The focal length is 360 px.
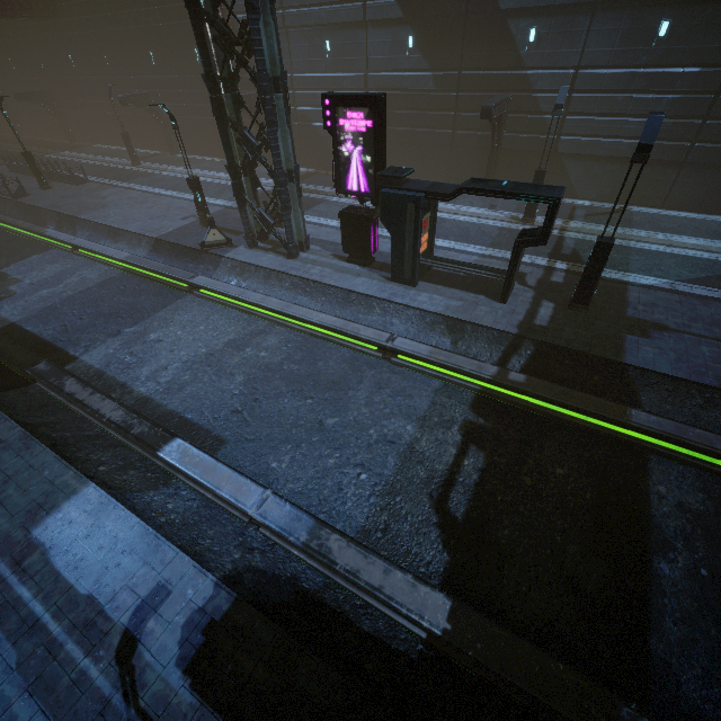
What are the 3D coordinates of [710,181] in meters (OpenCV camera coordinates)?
(17.40, -8.88, 17.94)

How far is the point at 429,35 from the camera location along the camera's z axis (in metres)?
20.1

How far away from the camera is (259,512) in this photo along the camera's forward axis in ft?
26.0

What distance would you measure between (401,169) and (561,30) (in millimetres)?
13157

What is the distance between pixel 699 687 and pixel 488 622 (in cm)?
362

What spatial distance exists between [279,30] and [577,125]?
19.9 m

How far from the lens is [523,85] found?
19188mm

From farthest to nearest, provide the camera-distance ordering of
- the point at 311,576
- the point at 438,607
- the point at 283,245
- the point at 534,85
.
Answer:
1. the point at 534,85
2. the point at 283,245
3. the point at 311,576
4. the point at 438,607

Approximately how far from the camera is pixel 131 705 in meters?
5.38

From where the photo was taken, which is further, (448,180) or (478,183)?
(448,180)

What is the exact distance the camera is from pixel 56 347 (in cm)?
1398

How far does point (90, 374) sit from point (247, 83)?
25688 millimetres

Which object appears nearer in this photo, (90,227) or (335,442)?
(335,442)

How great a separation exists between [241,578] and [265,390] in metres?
5.80

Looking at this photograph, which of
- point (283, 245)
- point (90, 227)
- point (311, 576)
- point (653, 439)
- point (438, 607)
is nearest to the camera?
point (438, 607)

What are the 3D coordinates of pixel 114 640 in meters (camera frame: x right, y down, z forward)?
(-4.09, 4.65, 5.99)

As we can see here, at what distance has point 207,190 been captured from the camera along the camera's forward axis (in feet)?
82.8

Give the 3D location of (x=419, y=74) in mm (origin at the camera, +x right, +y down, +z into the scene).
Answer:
(3489, -16846, 21266)

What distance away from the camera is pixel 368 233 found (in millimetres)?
14617

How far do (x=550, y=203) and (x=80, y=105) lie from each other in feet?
163

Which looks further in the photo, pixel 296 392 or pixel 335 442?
pixel 296 392

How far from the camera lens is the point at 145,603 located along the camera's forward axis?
6.38m

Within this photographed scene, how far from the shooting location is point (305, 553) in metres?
7.74
